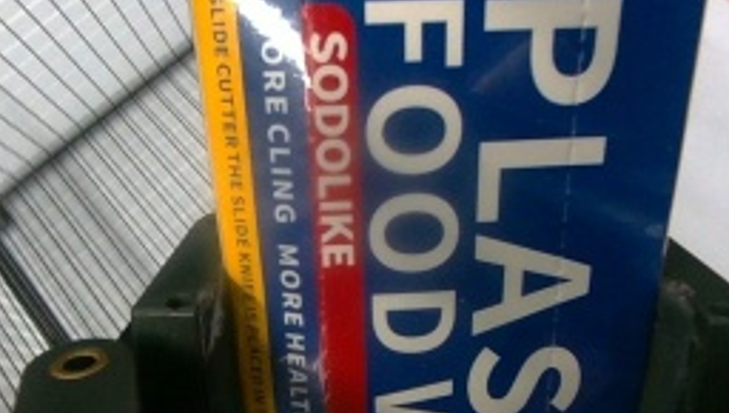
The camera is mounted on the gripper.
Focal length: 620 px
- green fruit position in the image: Can't see any green fruit.
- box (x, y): (468,226)
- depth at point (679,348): 6.7 cm.
